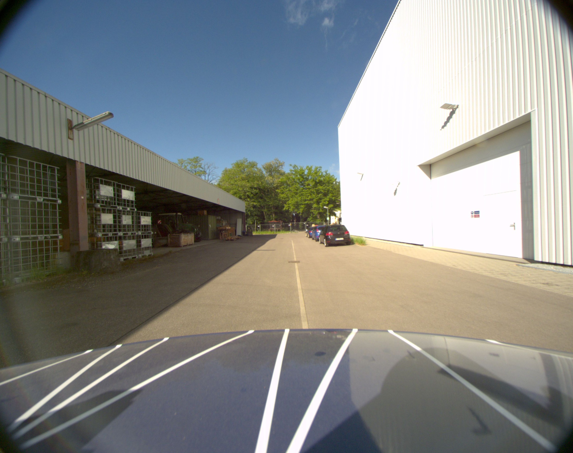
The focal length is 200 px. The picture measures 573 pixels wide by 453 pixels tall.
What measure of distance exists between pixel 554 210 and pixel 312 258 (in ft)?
25.9

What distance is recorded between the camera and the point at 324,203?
39966mm

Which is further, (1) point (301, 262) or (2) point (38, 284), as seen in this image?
(1) point (301, 262)

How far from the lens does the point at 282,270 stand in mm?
7731

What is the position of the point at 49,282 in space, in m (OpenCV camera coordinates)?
(-7.19, 1.62, 6.07)

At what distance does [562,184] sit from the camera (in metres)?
5.08

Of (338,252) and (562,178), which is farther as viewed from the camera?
(338,252)

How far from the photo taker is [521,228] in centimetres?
658

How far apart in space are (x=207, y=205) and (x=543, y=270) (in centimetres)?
3261

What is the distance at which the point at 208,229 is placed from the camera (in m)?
22.9

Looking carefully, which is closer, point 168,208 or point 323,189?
point 168,208

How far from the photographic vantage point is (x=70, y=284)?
603 centimetres

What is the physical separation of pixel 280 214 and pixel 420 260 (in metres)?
47.7

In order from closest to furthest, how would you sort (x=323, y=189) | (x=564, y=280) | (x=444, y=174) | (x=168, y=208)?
(x=564, y=280)
(x=444, y=174)
(x=168, y=208)
(x=323, y=189)

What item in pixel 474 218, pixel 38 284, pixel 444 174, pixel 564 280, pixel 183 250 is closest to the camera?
pixel 564 280

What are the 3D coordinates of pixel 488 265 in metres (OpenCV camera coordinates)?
(6.60, 1.21, 6.61)

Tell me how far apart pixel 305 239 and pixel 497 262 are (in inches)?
655

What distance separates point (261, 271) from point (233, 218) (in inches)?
1080

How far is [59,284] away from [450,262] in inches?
504

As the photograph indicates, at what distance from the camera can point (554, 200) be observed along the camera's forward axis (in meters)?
5.24

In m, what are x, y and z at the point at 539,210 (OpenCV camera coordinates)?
(6.94, -0.51, 5.55)

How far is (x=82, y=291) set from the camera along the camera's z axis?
537 cm

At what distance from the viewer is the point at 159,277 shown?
6.65 m
